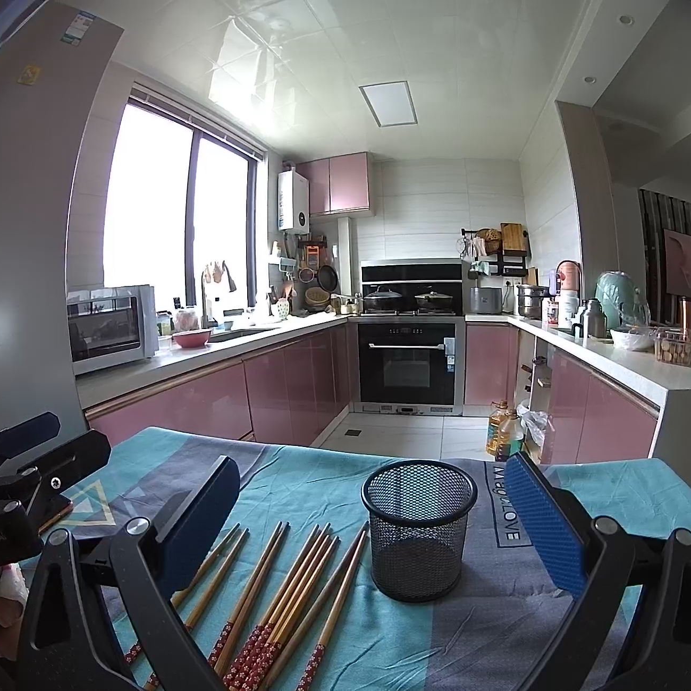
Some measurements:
Prompt: Can the hand, opened 40 centimeters, get around the built-in oven seen at (410, 358)?
a. No
b. Yes
Response: a

Prompt: Work out how far the microwave seen at (112, 325) is from the camera's viewpoint.
a. 77 centimeters
b. 42 centimeters
Response: a

